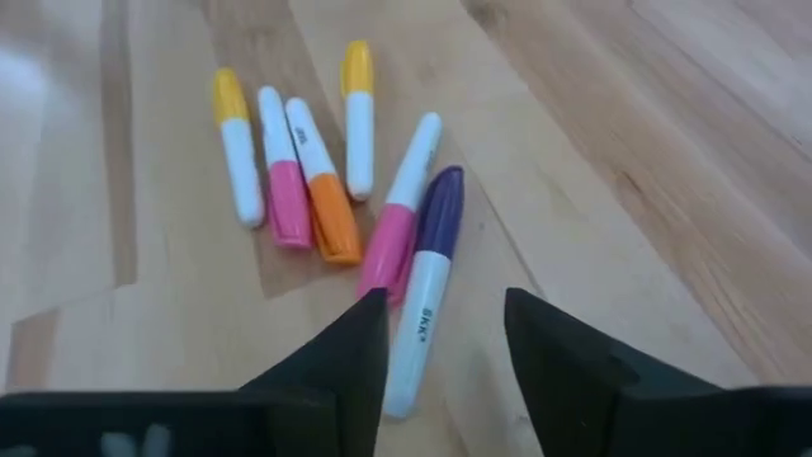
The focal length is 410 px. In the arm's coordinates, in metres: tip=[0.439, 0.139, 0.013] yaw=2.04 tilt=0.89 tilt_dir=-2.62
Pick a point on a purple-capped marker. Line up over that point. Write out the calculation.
Purple-capped marker: at (425, 286)
Where the gripper would land: (444, 331)
Offset right in the picture ≈ -0.006 m
Offset up in the picture ≈ 0.012 m
Picture right, in the arm's axes = (cos(yaw), sin(yaw)) = (cos(2.04), sin(2.04)) = (-0.452, 0.892)
Picture up, in the arm's axes = (-sin(yaw), cos(yaw)) = (-0.892, -0.452)
Move = offset right · picture right + offset up · picture up = -0.006 · (-0.452, 0.892) + 0.012 · (-0.892, -0.452) = (-0.008, -0.011) m
Target = tip + move = (0.439, 0.139) + (-0.008, -0.011) = (0.431, 0.128) m
Length of the move = √((-0.008)² + (-0.011)²) = 0.014 m
Already lined up (within 0.02 m)? 0.014 < 0.02, so yes
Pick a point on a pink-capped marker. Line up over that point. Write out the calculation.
Pink-capped marker: at (399, 229)
Where the gripper would land: (444, 331)
Offset right in the picture ≈ -0.015 m
Offset up in the picture ≈ 0.033 m
Picture right, in the arm's axes = (cos(yaw), sin(yaw)) = (cos(2.04), sin(2.04)) = (-0.452, 0.892)
Picture up, in the arm's axes = (-sin(yaw), cos(yaw)) = (-0.892, -0.452)
Move = offset right · picture right + offset up · picture up = -0.015 · (-0.452, 0.892) + 0.033 · (-0.892, -0.452) = (-0.023, -0.028) m
Target = tip + move = (0.439, 0.139) + (-0.023, -0.028) = (0.416, 0.111) m
Length of the move = √((-0.023)² + (-0.028)²) = 0.036 m
Already lined up (within 0.02 m)? 0.036 ≥ 0.02, so no
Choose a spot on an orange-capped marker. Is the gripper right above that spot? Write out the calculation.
Orange-capped marker: at (322, 201)
Where the gripper would land: (444, 331)
Offset right in the picture ≈ -0.043 m
Offset up in the picture ≈ 0.046 m
Picture right, in the arm's axes = (cos(yaw), sin(yaw)) = (cos(2.04), sin(2.04)) = (-0.452, 0.892)
Picture up, in the arm's axes = (-sin(yaw), cos(yaw)) = (-0.892, -0.452)
Move = offset right · picture right + offset up · picture up = -0.043 · (-0.452, 0.892) + 0.046 · (-0.892, -0.452) = (-0.022, -0.059) m
Target = tip + move = (0.439, 0.139) + (-0.022, -0.059) = (0.417, 0.080) m
Length of the move = √((-0.022)² + (-0.059)²) = 0.063 m
Lined up (within 0.02 m)? 0.063 ≥ 0.02, so no
